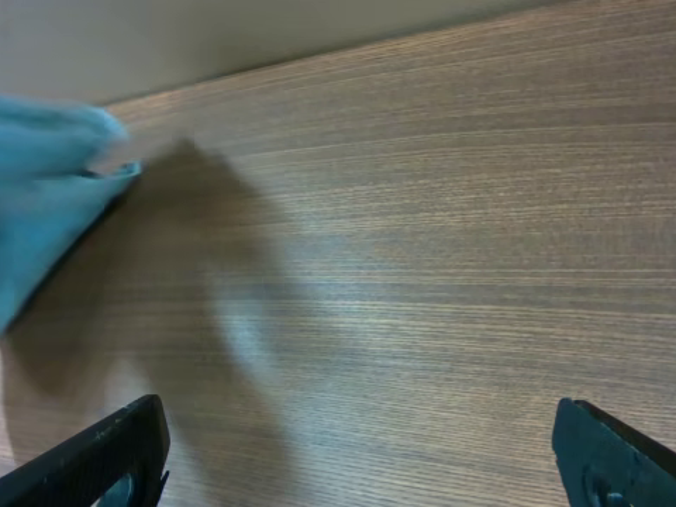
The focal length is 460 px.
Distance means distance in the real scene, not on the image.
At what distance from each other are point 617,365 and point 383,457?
15.2 centimetres

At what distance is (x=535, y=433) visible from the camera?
25.7cm

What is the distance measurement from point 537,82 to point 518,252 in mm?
131

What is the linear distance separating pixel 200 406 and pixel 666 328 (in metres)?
0.323

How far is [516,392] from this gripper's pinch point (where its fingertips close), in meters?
0.206

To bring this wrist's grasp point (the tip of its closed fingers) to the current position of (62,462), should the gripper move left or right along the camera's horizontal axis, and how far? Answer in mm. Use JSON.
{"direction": "left", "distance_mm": 45}

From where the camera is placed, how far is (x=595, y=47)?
1.023ft

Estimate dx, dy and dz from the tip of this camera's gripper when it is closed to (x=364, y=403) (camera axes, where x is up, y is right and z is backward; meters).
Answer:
(-0.066, 0.011, -0.211)

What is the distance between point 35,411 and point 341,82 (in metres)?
0.408

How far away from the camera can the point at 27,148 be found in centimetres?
34.4

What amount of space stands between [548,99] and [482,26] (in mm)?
90

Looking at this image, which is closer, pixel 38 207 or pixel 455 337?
pixel 455 337

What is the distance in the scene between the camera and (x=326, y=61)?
41.6 centimetres

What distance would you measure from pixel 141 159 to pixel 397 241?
0.300 meters

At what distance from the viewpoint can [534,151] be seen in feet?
1.011

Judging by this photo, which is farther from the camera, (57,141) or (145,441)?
(57,141)

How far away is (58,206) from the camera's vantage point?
395mm

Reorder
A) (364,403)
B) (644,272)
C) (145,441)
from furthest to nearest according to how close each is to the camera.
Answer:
(364,403)
(644,272)
(145,441)

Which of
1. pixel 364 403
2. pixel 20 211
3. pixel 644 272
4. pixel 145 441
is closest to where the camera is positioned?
pixel 145 441

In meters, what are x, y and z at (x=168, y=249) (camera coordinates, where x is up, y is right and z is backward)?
(0.003, -0.153, -0.427)

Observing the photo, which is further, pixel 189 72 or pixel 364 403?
pixel 189 72

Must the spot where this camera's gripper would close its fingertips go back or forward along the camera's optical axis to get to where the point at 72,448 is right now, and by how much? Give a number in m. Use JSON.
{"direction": "back", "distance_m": 0.023}

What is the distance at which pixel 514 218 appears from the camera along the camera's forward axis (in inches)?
11.81

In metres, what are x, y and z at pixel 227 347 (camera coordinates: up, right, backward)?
(-0.074, -0.086, -0.367)

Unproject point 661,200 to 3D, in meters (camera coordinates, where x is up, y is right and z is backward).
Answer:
(0.032, 0.198, -0.264)

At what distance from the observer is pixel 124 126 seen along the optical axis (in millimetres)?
513

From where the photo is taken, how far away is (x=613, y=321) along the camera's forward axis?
0.842 feet
